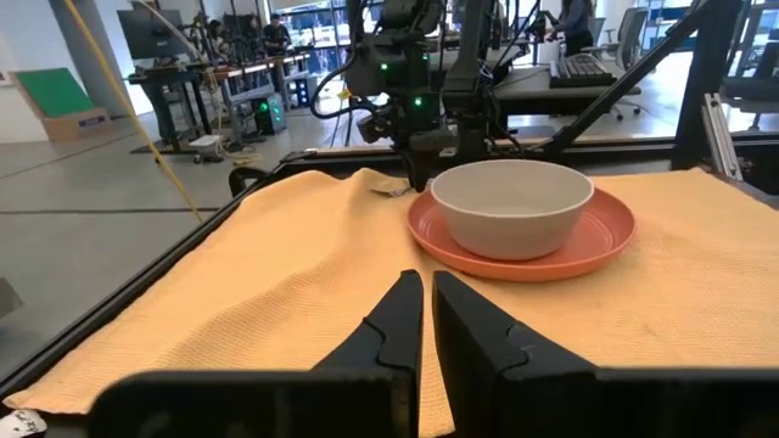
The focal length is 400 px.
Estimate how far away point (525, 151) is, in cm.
72.5
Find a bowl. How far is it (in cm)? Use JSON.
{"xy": [513, 201], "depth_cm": 50.3}
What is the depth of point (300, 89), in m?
5.549
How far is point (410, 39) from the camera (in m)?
0.510
